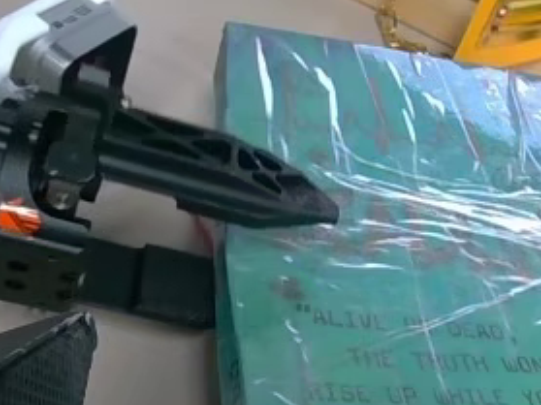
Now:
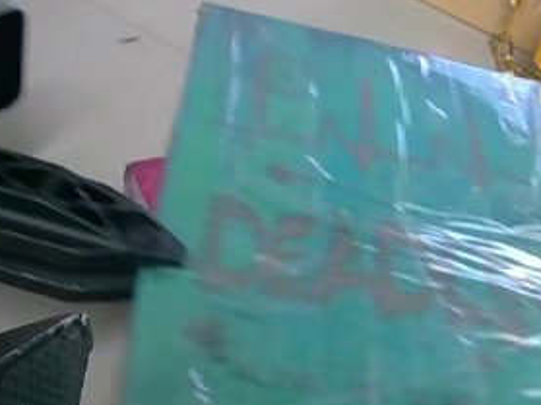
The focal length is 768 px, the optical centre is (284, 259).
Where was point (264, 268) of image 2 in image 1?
moved
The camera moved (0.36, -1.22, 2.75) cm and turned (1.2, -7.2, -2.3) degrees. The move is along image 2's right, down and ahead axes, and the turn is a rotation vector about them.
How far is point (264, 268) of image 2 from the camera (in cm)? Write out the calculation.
Same point in image 1: it moved, so can't triangulate
Depth by eye ≈ 19.4 cm
